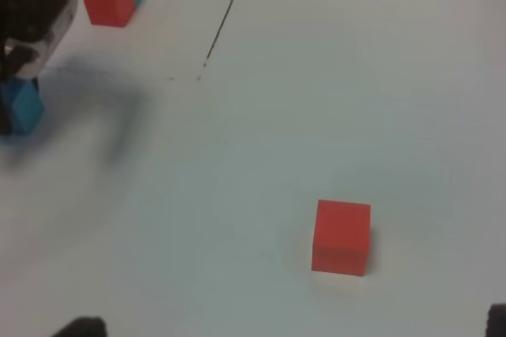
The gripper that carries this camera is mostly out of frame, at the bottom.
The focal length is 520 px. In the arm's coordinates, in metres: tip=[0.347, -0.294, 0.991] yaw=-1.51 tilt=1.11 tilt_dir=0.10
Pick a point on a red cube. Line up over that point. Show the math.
Red cube: pixel (341, 236)
Where the gripper would land: below the picture
Error right in the picture ≈ 0.040 m
Error up in the picture ≈ 0.170 m
Picture right, in the arm's axes = (cos(yaw), sin(yaw)) = (cos(-1.51), sin(-1.51)) = (0.061, -0.998)
Picture up, in the arm's axes = (-sin(yaw), cos(yaw)) = (0.998, 0.061)
Move = error right * picture right + error up * picture up = 0.040 * (0.061, -0.998) + 0.170 * (0.998, 0.061) = (0.172, -0.030) m
Target = tip + move = (0.347, -0.294) + (0.172, -0.030) = (0.519, -0.324) m
Distance to move = sqrt(0.172^2 + (-0.030)^2) = 0.175 m
Lined up already (within 0.02 m)? 0.175 >= 0.02, so no
